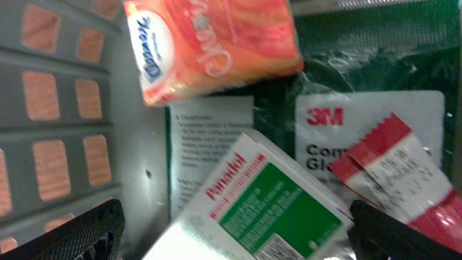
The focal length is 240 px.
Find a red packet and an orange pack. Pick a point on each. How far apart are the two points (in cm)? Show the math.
Red packet: pixel (387, 169), depth ≈ 9.1 cm
Orange pack: pixel (212, 44), depth ≈ 9.9 cm
Gap across the image ≈ 8.6 cm
Depth gap = 9.9 − 9.1 = 0.8 cm
Distance = √(gap across the image² + depth gap²) = √(8.6² + 0.8²) = 8.6 cm
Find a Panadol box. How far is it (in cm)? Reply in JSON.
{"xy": [262, 214], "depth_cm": 9.0}
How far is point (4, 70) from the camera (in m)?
0.10
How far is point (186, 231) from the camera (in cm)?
10.1
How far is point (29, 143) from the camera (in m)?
0.10
